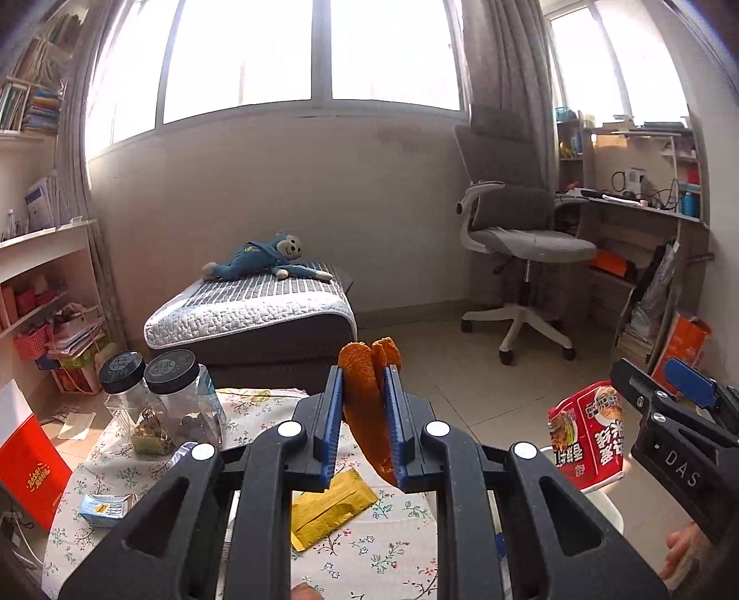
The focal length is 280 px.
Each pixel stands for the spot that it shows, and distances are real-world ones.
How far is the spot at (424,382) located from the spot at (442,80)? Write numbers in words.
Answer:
one hundred forty-five centimetres
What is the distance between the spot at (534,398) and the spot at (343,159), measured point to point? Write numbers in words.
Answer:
one hundred nineteen centimetres
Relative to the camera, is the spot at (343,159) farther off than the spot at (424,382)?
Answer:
yep
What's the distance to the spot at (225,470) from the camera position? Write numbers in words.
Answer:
six centimetres
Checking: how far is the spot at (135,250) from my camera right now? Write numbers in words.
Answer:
ninety-nine centimetres
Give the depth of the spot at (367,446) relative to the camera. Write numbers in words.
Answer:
eleven centimetres
